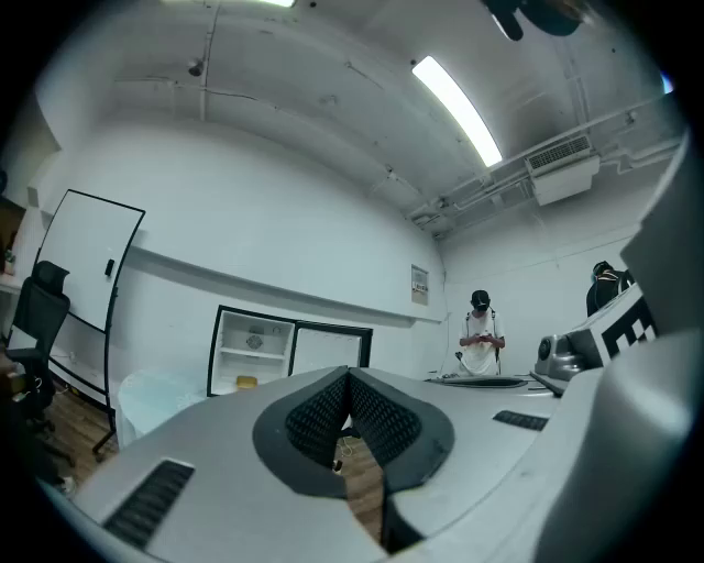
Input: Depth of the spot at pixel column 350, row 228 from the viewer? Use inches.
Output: 72.4
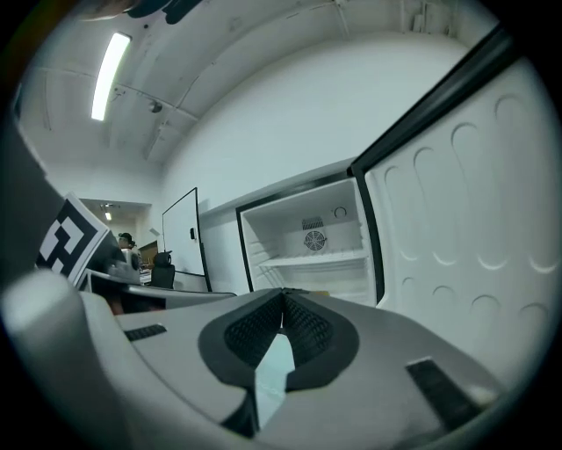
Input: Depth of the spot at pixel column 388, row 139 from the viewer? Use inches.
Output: 5.6
